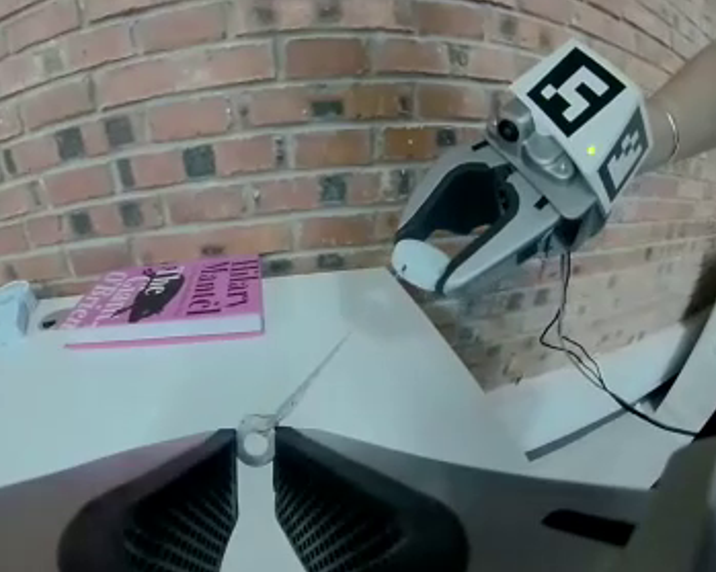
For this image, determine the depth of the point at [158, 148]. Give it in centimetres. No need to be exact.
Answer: 32 centimetres.
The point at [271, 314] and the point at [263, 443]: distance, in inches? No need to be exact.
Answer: 10 inches.
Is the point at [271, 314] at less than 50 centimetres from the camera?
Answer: Yes.
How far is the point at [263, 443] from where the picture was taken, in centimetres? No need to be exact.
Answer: 10 centimetres.
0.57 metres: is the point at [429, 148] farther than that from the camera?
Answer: No.
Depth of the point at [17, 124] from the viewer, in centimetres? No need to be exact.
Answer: 22 centimetres.
